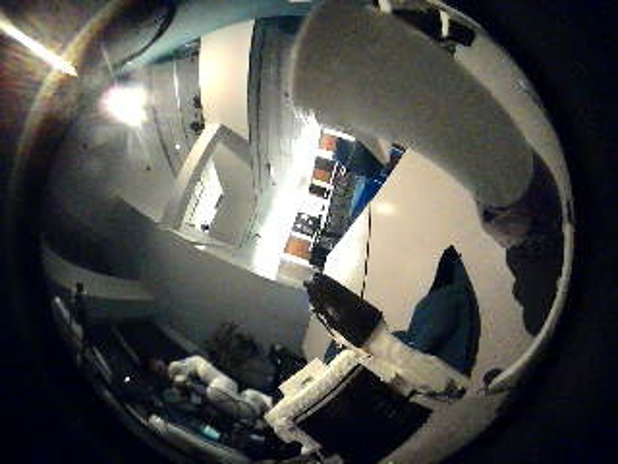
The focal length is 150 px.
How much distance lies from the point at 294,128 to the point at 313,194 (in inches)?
107.70

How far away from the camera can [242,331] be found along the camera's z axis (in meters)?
1.898

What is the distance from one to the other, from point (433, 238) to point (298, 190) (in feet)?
19.037

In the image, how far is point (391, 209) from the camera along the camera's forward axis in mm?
455

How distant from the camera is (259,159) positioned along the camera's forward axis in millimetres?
3858

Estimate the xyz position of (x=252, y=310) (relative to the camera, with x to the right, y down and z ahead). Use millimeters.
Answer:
(-845, 1250, 1992)

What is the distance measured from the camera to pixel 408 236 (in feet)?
1.044

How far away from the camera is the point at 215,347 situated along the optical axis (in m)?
1.781

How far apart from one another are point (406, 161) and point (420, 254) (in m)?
0.330

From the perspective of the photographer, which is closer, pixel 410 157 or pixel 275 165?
pixel 410 157

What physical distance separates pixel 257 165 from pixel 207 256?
2831 millimetres

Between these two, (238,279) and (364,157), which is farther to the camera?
(238,279)

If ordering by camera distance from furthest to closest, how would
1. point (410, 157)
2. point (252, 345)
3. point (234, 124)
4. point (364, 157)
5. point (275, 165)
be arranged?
point (275, 165) → point (234, 124) → point (252, 345) → point (364, 157) → point (410, 157)

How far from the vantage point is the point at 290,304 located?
202.6cm

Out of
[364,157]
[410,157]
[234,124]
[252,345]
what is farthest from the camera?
[234,124]

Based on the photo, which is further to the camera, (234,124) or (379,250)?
(234,124)

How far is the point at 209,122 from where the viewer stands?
280.8cm

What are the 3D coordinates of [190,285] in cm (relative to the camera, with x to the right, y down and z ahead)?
(-207.0, 100.2, 206.0)

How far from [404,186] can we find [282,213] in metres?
5.354

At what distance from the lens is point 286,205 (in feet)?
18.590

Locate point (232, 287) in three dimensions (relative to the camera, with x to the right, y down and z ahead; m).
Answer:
(-1.174, 0.923, 2.074)

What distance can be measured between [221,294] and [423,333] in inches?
103.40

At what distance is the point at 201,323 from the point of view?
1899 millimetres
